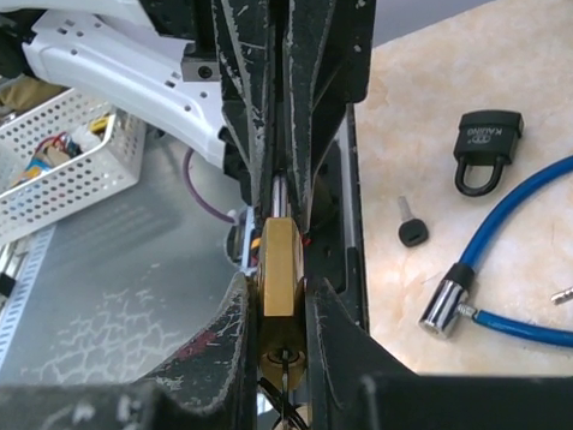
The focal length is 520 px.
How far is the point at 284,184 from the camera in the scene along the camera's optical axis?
155 mm

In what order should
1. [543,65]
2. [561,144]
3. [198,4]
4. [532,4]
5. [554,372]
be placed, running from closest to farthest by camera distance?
[198,4] → [554,372] → [561,144] → [543,65] → [532,4]

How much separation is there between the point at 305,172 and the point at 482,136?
367mm

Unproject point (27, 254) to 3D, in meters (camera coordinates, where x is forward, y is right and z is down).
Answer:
(0.775, -0.380, 0.057)

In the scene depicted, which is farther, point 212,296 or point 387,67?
point 387,67

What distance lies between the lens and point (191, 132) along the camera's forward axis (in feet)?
1.46

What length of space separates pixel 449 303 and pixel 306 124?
0.945 ft

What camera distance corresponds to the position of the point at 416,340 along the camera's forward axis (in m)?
0.42

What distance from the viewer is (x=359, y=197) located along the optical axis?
21.25 inches

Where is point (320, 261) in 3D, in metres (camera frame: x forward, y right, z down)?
(0.504, 0.033, 0.045)

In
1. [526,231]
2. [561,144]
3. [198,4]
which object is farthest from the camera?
[561,144]

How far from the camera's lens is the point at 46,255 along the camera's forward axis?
2.456ft

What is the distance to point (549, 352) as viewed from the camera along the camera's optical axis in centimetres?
36.3

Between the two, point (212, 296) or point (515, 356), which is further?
point (212, 296)

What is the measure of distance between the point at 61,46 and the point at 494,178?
1.284ft

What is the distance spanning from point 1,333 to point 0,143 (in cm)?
36.3

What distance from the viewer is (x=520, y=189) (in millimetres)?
441

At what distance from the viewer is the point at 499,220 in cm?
43.6

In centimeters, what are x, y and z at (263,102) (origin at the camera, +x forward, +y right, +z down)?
(15.8, -0.7, -3.4)

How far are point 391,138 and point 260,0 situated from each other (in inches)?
16.78

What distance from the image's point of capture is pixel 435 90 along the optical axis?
57.7cm

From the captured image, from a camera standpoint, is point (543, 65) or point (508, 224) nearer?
point (508, 224)

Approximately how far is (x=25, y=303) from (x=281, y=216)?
663mm
